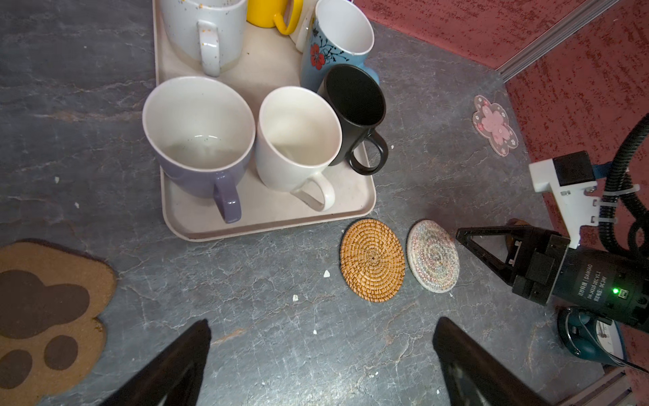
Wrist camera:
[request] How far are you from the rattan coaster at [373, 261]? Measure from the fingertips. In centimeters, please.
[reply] 24.0
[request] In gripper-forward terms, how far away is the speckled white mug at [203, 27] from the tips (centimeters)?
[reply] 21.3
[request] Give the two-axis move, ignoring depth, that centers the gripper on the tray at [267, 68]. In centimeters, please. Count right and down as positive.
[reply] [-7.8, -10.0]
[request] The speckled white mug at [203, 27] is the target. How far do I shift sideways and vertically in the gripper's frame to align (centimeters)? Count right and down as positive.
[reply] [-11.3, -13.0]
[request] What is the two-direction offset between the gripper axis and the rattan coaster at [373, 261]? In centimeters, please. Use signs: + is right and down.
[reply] [7.4, 12.7]
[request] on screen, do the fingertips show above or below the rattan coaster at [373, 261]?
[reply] below
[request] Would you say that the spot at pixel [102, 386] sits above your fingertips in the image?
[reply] no
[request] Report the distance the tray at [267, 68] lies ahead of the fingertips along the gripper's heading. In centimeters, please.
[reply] 33.0
